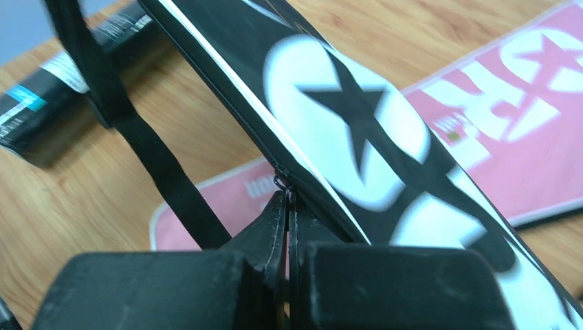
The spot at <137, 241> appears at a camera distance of 26 centimetres.
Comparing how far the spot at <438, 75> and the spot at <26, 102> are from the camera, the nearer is the spot at <26, 102>.
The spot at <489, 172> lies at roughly 26 centimetres from the camera.
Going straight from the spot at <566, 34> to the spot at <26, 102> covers 57 centimetres.
